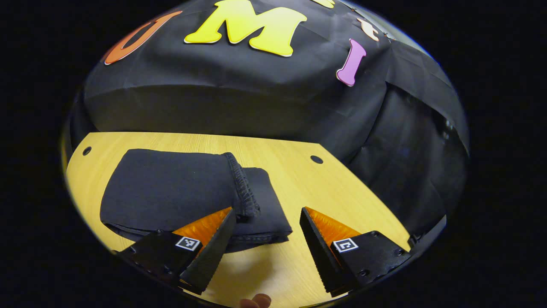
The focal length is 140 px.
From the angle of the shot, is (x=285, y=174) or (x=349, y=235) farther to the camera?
(x=285, y=174)

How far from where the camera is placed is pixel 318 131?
575 mm

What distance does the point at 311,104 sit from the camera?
1.520 ft

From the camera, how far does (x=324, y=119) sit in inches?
21.19

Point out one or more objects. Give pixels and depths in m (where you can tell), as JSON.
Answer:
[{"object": "wooden table", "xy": [324, 188], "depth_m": 0.356}, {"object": "dark jeans", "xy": [179, 192]}]

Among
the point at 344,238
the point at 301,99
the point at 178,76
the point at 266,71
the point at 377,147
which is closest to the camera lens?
the point at 344,238

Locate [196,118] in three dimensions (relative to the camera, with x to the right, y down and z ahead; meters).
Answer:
(-0.235, -0.135, 0.361)

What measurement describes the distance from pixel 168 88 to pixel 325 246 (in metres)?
0.48

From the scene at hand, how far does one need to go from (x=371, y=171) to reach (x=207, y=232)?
3.010 ft

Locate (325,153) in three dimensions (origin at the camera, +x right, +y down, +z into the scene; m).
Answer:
(0.234, -0.017, 0.567)

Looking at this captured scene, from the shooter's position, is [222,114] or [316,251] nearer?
[316,251]

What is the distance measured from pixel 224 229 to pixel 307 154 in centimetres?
44.0

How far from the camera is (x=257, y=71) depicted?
12.65 inches

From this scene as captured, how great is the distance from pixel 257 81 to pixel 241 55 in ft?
0.35

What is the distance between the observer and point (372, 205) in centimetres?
35.3

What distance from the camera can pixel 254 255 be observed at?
0.506ft

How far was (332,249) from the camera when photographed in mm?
63

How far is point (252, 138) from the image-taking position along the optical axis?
1.563ft
